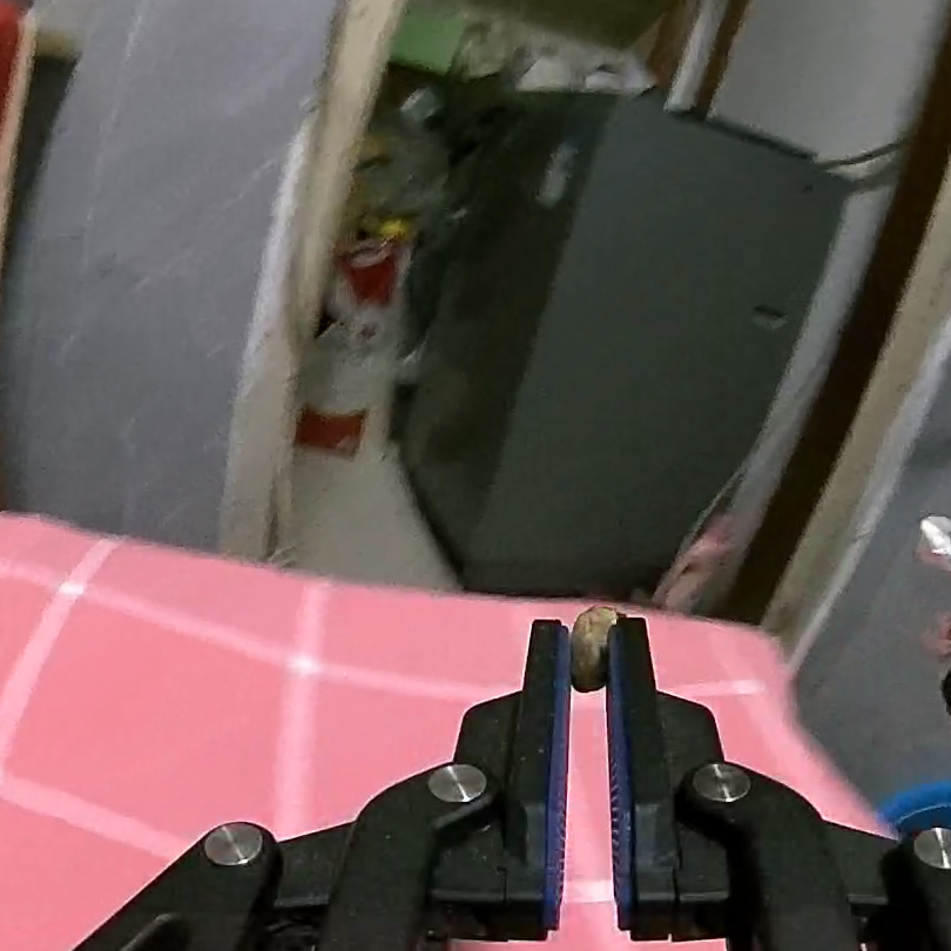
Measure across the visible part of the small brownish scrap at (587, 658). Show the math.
Actual span ~ 1.5 cm
Endpoints: (579, 692), (600, 606)
Apparent span = sqrt((600 - 579)**2 + (692 - 606)**2) = 89 px
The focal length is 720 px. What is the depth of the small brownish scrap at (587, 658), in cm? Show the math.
Depth = focal length * actual span / apparent span = 720 * 1.5 / 89 = 12.1 cm
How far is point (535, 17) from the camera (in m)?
1.619
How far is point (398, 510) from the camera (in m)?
1.415
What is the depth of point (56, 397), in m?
0.502
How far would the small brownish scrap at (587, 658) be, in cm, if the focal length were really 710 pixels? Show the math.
Depth = focal length * actual span / apparent span = 710 * 1.5 / 89 = 12.0 cm
